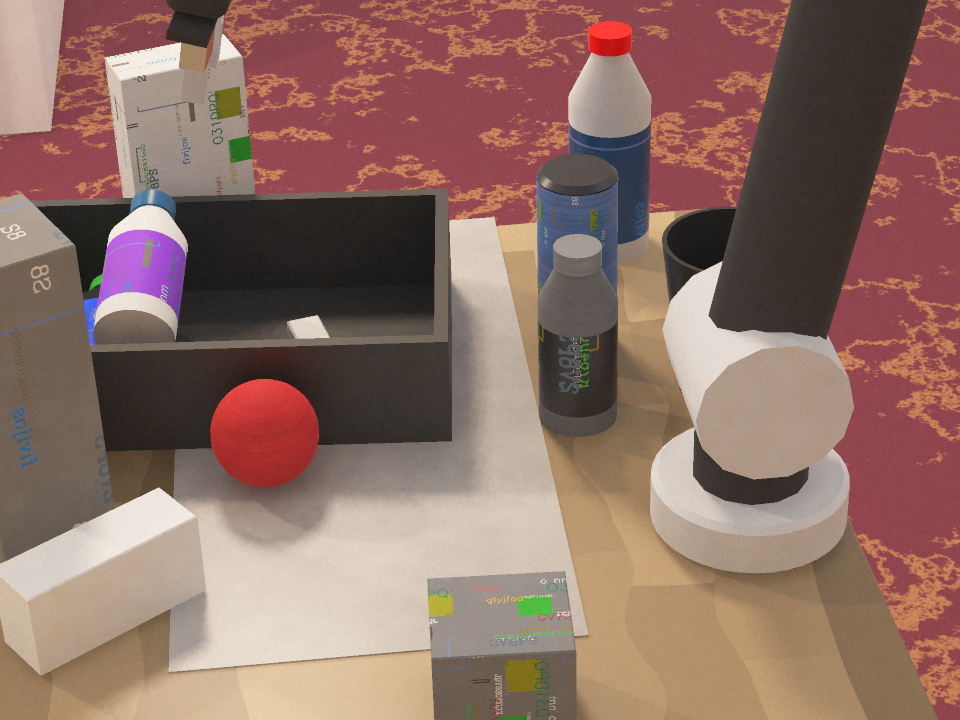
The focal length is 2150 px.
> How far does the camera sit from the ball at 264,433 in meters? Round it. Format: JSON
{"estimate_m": 1.3}
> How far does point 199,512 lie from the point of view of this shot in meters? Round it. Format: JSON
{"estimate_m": 1.3}
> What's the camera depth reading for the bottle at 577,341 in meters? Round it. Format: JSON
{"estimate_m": 1.3}
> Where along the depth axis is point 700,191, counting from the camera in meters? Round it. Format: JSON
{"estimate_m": 3.1}
